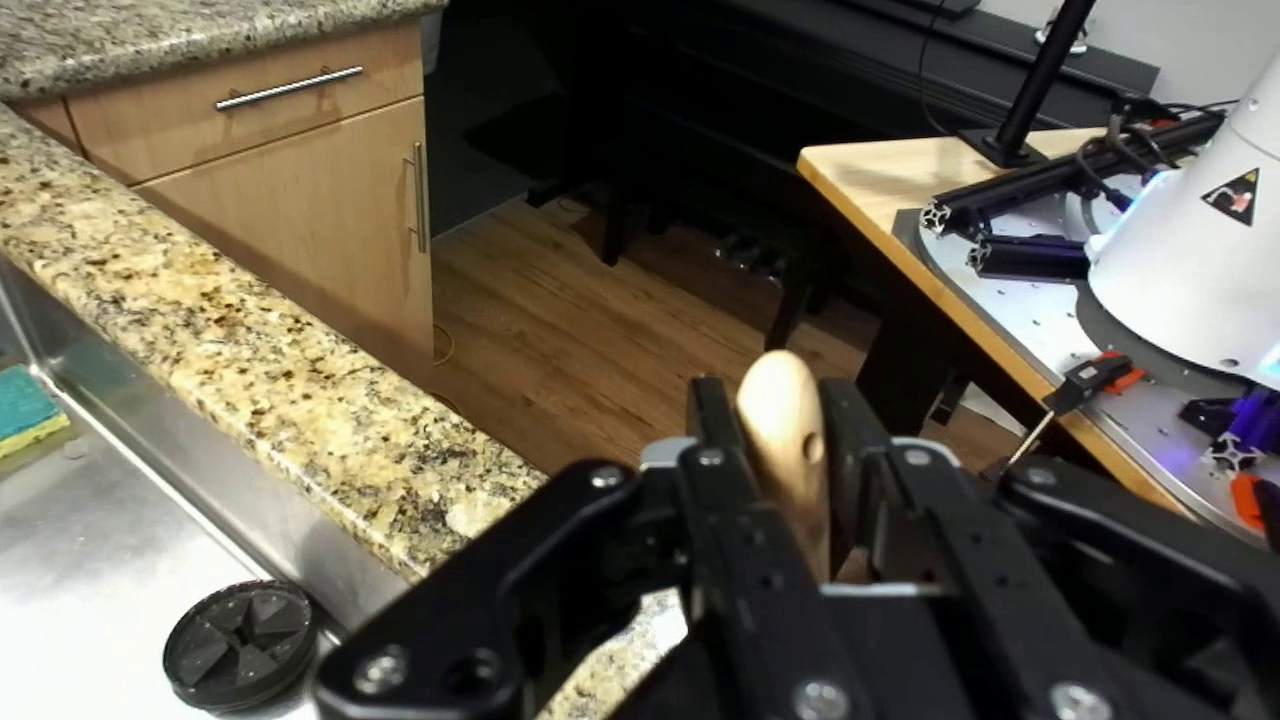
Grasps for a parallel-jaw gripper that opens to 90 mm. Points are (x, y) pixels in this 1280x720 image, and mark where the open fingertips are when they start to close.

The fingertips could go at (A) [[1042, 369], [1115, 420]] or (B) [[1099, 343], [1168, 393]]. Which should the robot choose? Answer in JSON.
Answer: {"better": "A", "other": "slips"}

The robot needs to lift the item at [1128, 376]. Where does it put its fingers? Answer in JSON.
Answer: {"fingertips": [[1050, 371], [1120, 411]]}

